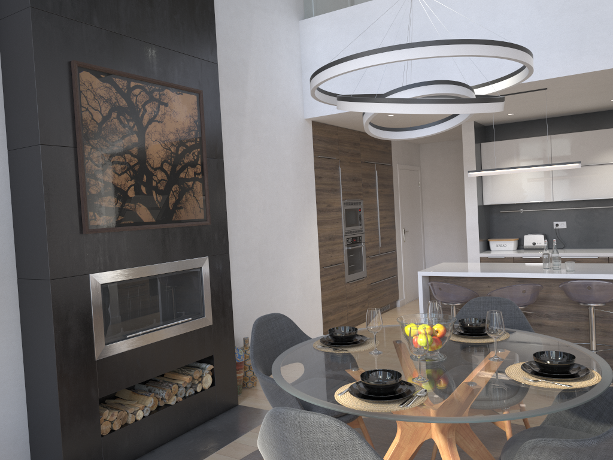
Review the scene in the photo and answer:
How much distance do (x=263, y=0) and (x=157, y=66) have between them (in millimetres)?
2038

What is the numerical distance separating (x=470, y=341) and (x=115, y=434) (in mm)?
2166

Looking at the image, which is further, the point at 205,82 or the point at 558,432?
the point at 205,82

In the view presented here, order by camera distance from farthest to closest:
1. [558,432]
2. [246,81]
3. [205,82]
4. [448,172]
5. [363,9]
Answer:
[448,172], [363,9], [246,81], [205,82], [558,432]

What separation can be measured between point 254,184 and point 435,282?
1.91m

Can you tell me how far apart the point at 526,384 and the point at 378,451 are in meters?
1.45

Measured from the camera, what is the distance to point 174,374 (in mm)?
3830

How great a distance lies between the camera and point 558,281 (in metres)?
4.71

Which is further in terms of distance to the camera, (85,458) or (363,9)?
(363,9)

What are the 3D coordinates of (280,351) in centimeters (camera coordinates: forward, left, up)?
(315, 15, -72)

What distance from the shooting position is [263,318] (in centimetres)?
314

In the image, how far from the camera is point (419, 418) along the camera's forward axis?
1806 millimetres

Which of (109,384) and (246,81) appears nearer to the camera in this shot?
(109,384)

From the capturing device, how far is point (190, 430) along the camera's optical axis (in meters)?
3.75

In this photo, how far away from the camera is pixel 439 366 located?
2.37 metres

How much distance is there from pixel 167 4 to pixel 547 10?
3089 millimetres

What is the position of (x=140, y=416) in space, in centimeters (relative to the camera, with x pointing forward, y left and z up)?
(339, 106, -119)

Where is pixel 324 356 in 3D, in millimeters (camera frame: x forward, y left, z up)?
(2638, -88, -629)

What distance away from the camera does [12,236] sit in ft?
9.99

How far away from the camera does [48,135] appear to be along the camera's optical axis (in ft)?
9.53

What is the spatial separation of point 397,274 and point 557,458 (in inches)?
235

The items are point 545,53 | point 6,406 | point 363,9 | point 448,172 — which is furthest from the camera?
point 448,172

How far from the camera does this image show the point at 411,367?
2.38 m
